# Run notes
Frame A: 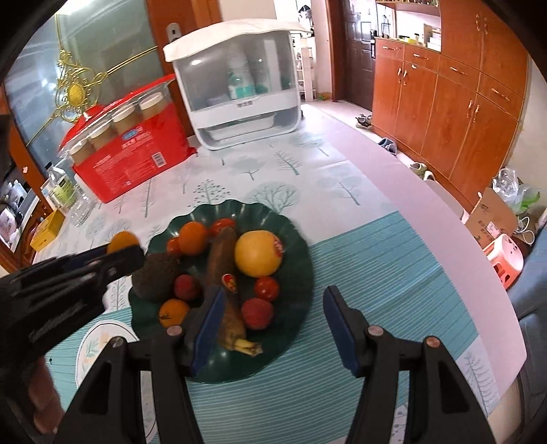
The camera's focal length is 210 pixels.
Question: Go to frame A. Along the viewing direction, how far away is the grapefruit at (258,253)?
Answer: About 8.5 inches.

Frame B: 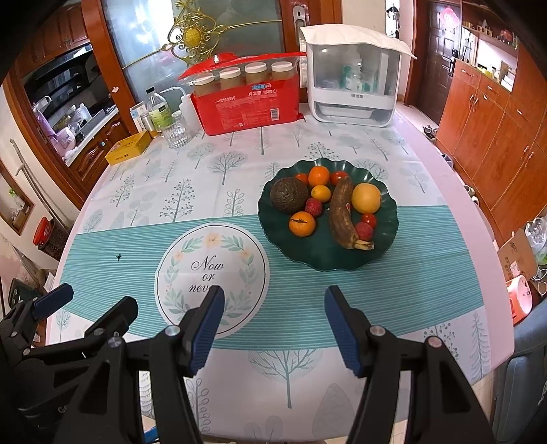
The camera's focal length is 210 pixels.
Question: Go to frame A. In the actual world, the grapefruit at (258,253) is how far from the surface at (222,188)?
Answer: About 7.8 inches.

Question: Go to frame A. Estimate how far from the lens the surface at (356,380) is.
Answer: About 6.4 inches.

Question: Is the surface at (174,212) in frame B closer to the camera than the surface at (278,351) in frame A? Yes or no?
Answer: No.

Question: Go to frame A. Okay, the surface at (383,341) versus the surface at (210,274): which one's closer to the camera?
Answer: The surface at (383,341).

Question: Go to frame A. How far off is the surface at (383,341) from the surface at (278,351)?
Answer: About 5.1 inches.

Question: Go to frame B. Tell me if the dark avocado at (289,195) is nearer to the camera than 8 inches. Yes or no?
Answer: No.

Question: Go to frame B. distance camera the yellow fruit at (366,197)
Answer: About 12.3 inches.

